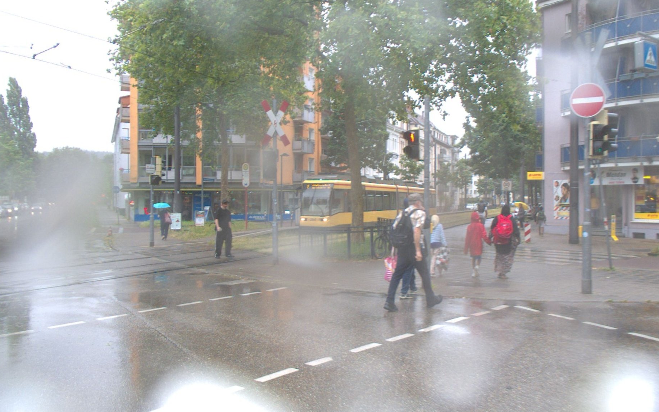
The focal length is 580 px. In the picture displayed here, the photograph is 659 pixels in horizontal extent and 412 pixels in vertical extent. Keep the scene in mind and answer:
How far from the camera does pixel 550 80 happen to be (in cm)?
1068

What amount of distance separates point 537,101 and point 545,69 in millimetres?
561

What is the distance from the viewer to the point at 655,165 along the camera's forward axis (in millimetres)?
27098

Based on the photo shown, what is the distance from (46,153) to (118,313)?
26717mm

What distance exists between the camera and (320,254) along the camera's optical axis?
58.8 feet

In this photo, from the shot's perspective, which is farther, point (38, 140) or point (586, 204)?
point (38, 140)

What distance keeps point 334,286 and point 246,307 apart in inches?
101

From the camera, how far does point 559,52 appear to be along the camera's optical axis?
34.6 feet

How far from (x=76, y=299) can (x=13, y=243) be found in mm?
4392

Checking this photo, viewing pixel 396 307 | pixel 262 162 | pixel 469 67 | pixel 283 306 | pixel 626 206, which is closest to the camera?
pixel 396 307

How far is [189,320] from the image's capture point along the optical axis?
8332 millimetres

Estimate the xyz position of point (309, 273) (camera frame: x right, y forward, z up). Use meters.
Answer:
(-0.50, 14.24, -1.57)

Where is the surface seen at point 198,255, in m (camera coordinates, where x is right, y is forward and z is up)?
(-4.47, 19.90, -1.61)

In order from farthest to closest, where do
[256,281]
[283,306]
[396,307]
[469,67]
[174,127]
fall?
[174,127], [469,67], [256,281], [283,306], [396,307]

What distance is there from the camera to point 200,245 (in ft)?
81.1

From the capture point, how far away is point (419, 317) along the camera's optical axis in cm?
826

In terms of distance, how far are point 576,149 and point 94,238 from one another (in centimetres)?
2900

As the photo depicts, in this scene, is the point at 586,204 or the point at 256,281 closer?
the point at 256,281

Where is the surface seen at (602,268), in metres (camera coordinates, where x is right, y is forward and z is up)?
(6.54, 13.84, -1.43)

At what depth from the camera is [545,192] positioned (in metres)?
10.8

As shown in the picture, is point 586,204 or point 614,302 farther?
point 586,204

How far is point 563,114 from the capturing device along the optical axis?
1056 centimetres

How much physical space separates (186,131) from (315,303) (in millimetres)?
28612
